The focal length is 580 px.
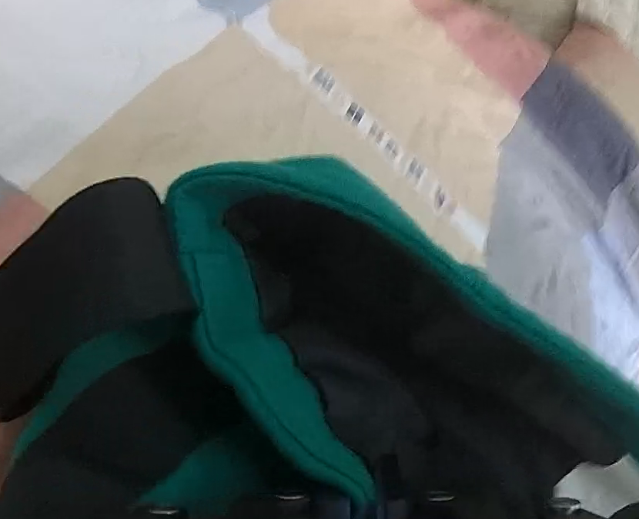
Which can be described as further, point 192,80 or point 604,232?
point 604,232

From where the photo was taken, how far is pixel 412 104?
456 millimetres

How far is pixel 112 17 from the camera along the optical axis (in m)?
0.275

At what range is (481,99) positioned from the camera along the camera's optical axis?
0.547 meters

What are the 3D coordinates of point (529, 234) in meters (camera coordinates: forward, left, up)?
(0.493, -0.185, 0.025)

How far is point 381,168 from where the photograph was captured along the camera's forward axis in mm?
379

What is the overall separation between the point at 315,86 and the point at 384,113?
2.69 inches

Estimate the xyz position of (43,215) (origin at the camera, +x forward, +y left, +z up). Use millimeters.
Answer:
(201, 104, 19)

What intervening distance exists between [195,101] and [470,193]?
24.7 centimetres

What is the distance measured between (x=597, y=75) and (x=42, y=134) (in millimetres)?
766

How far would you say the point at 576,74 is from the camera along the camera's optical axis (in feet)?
2.123

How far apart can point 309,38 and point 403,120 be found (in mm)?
96

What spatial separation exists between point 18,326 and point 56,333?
0.72 inches

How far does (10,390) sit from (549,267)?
45.9 centimetres

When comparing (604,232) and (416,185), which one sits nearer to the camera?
(416,185)

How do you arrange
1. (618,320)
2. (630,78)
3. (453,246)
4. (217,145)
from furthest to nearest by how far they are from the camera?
(630,78), (618,320), (453,246), (217,145)

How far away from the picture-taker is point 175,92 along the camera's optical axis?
0.281m

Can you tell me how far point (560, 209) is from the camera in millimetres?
570

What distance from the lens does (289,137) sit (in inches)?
12.91

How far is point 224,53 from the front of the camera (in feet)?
1.063

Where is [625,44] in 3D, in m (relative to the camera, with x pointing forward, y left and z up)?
(0.815, -0.490, 0.372)

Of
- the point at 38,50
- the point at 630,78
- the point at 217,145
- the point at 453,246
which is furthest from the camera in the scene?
the point at 630,78
